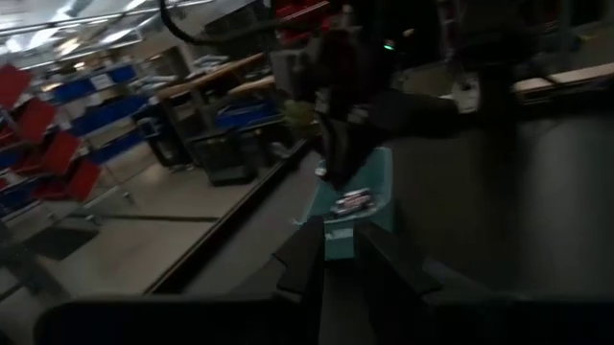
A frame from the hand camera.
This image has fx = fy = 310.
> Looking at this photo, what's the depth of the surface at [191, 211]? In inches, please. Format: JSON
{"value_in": 107.5}
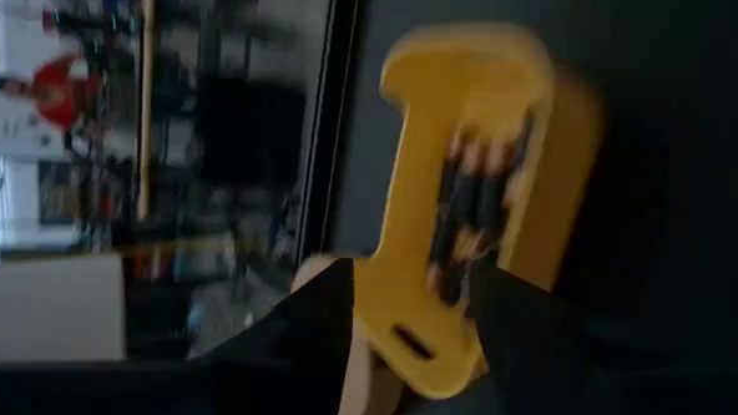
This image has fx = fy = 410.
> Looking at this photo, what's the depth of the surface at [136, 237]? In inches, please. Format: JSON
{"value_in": 108.9}
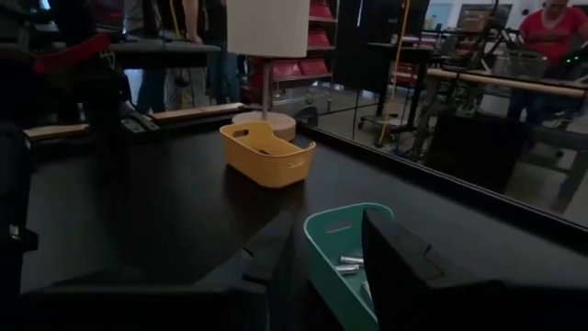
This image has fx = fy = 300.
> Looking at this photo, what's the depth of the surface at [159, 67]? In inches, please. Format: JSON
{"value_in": 35.6}
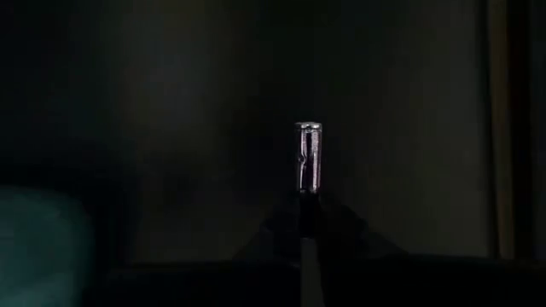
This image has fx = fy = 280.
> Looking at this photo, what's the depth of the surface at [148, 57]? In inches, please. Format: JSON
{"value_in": 5.7}
